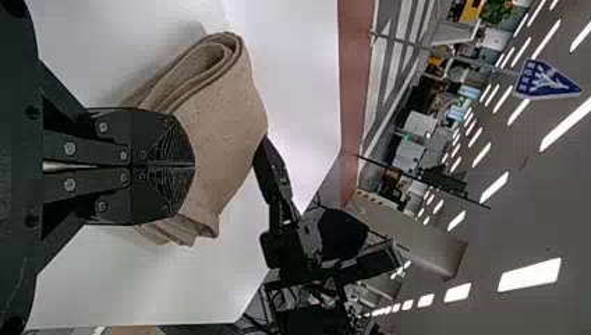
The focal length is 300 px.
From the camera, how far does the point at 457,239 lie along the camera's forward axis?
579.5cm

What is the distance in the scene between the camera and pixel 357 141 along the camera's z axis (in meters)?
5.05

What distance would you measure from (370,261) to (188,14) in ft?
1.05

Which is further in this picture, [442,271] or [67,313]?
[442,271]

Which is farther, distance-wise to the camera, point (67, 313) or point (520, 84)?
point (520, 84)

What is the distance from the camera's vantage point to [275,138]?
0.55m

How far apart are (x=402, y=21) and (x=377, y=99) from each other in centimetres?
121.1

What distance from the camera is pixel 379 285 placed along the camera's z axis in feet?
27.60

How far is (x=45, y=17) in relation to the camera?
7.50 inches

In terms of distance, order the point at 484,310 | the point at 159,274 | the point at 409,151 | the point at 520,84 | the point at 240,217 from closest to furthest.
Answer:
the point at 159,274 → the point at 240,217 → the point at 520,84 → the point at 484,310 → the point at 409,151

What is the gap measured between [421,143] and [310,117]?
8144 millimetres

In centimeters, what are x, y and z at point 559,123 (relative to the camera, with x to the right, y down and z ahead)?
(367.7, -59.6, 416.1)

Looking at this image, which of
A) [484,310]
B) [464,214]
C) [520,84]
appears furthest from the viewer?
[464,214]

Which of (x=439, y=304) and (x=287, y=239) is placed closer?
(x=287, y=239)

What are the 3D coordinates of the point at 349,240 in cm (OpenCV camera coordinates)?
(74.4, 103.5, 419.9)

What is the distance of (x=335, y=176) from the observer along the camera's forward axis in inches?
185.30

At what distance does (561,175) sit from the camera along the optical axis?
3.60 meters

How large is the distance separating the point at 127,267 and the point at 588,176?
427.5 centimetres

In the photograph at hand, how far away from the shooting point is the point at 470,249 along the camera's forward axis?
209.51 inches

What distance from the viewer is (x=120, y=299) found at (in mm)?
362

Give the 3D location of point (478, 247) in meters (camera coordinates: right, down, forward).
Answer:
(3.065, 1.363, 5.012)

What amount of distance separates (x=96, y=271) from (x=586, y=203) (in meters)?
4.13

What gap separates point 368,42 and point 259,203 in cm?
333.9
